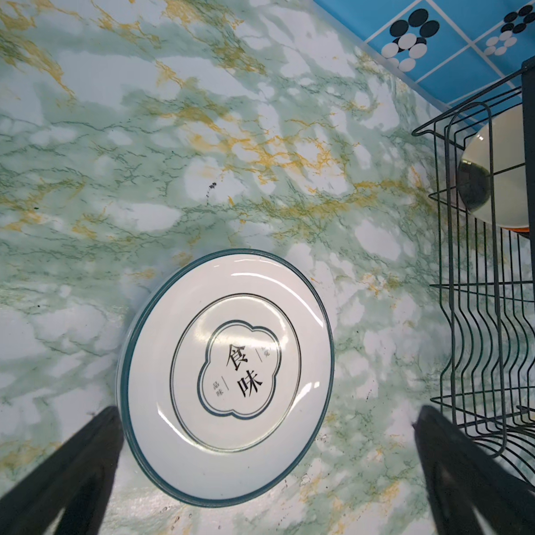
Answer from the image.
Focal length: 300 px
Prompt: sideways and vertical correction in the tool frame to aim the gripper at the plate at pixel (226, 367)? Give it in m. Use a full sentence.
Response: The alignment correction needed for the plate at pixel (226, 367) in the gripper frame is 0.030 metres left and 0.102 metres down.

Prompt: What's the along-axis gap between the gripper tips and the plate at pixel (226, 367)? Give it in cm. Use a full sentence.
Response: Along the tool axis, the plate at pixel (226, 367) sits beyond the tool tip by 11.7 centimetres.

